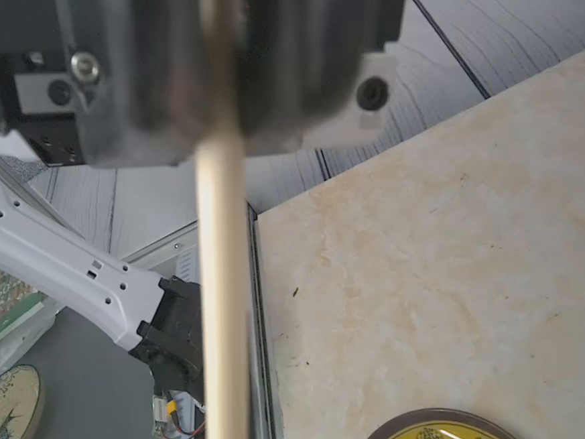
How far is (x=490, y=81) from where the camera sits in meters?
0.65

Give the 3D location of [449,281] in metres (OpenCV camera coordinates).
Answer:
(0.152, 0.060, 0.477)

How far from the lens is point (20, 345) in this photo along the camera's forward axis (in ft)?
2.21

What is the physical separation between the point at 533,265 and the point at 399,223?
0.468ft

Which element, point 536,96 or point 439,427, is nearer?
point 439,427

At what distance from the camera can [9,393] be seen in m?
0.62

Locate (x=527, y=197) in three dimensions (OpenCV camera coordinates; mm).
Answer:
(234, -19, 503)

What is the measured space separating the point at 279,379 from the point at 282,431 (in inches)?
2.05

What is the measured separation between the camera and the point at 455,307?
18.01 inches

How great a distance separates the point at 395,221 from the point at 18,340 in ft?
1.98

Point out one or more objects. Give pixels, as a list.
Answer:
- stick (222, 329)

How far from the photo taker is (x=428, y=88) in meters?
0.65

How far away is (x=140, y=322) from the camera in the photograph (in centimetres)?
38.7

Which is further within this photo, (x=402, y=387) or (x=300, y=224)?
(x=300, y=224)

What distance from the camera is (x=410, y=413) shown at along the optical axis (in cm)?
39.6

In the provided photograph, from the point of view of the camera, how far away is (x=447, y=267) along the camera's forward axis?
48.8cm

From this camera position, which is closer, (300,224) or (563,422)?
(563,422)

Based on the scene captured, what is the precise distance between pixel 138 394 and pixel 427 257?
379 mm
